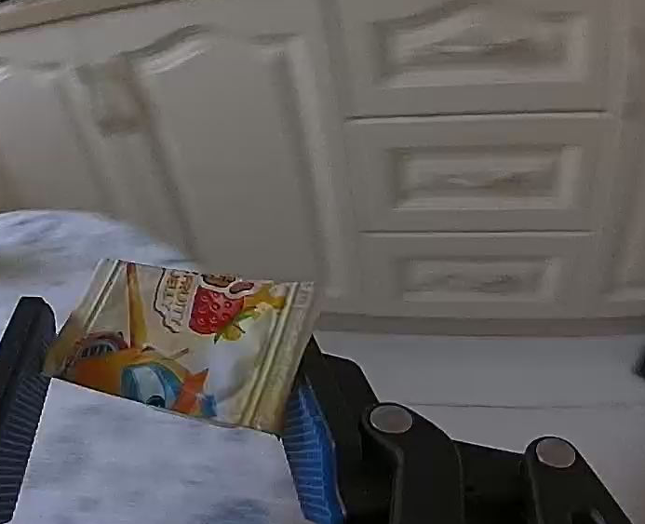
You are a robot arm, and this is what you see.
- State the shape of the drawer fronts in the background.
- Rectangular
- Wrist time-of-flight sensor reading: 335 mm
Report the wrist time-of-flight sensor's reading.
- 335 mm
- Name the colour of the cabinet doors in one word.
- White
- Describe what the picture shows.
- A black and blue gripper is next to a colourful packet with a strawberry printed on it, with pale cabinets and drawers in the background.
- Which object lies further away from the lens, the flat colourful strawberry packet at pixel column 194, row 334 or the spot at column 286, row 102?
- the spot at column 286, row 102
